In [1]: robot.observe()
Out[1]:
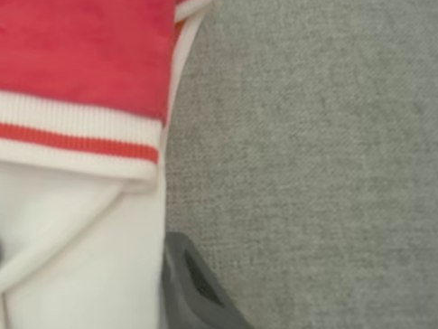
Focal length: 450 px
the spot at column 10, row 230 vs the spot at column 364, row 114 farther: The spot at column 364, row 114.
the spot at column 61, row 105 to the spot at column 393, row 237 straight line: 7 cm.
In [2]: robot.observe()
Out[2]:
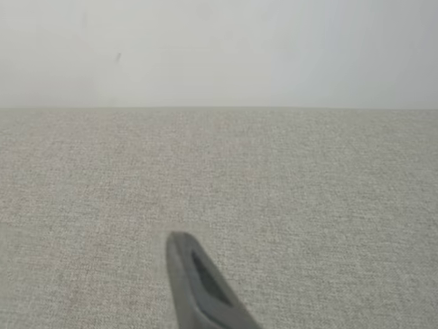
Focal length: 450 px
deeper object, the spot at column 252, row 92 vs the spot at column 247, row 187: The spot at column 252, row 92.
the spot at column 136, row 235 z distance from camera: 22 cm.
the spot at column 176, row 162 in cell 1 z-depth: 11 cm.
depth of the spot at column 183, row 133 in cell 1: 11 cm.
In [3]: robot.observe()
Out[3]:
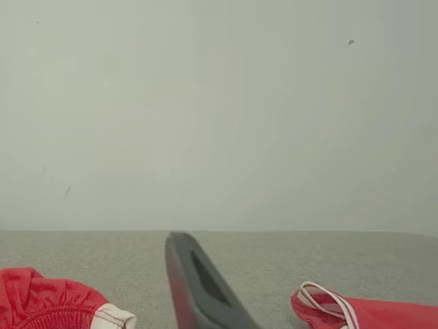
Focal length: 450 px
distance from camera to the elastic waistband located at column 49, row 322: 24 cm.
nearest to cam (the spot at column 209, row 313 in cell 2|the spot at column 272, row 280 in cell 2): The spot at column 209, row 313 in cell 2.
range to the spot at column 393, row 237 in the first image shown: 10 cm.
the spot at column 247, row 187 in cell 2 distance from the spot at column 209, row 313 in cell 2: 18 cm.
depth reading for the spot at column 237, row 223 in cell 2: 23 cm.
